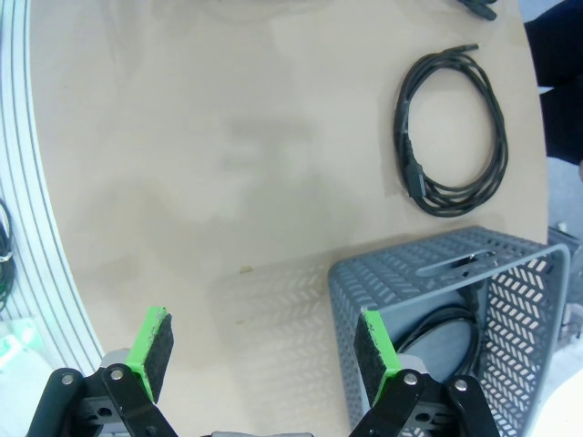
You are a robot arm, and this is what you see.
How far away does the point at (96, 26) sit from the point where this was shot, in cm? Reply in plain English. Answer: From the lens, the point at (96, 26) is about 23.0 cm away.
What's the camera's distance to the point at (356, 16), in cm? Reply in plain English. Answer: The point at (356, 16) lies at roughly 27.6 cm from the camera.
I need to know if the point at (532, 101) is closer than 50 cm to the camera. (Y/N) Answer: Y
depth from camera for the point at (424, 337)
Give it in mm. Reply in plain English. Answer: The point at (424, 337) is at a depth of 325 mm.
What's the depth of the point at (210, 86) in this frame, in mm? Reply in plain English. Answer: The range from the camera to the point at (210, 86) is 273 mm.
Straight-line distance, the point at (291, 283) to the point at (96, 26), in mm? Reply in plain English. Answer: Between the point at (291, 283) and the point at (96, 26), the distance is 319 mm.
